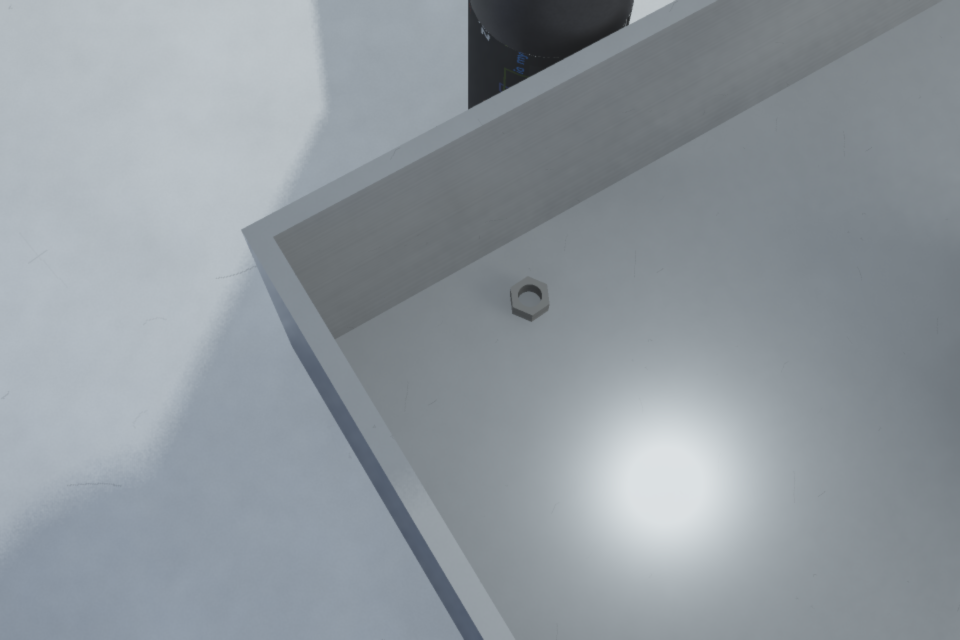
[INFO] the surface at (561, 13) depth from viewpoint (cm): 40.6
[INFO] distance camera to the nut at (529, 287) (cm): 50.3
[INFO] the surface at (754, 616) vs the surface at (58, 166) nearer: surface at (754, 616)
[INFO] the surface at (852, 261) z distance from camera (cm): 51.4
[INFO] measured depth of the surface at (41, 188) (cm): 52.6
